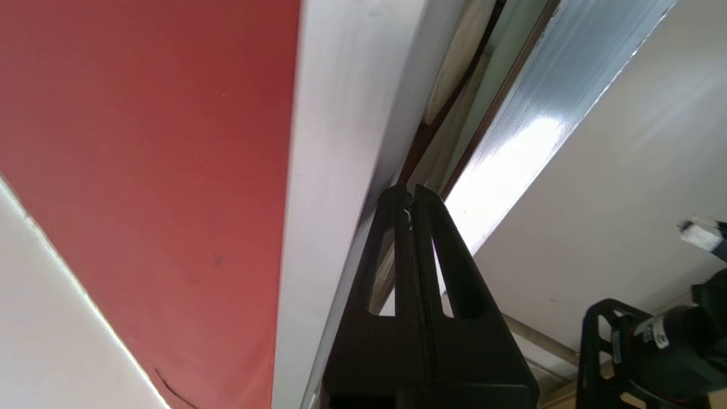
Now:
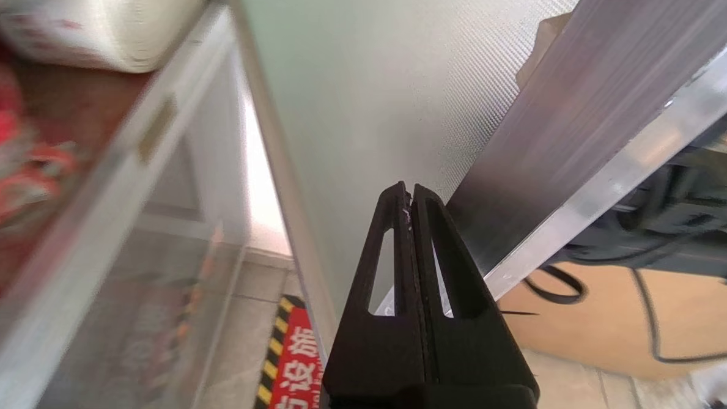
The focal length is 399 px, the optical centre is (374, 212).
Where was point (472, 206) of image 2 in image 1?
moved
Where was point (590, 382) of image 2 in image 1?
out of view
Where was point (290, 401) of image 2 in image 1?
out of view
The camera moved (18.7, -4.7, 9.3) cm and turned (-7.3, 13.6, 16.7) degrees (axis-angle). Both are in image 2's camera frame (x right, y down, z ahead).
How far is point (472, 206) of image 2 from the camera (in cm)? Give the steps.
Same point in image 1: it moved, so can't triangulate
Depth ~ 12.9 cm
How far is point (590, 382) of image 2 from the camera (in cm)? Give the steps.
Same point in image 1: out of view, so can't triangulate
Depth ~ 126.6 cm
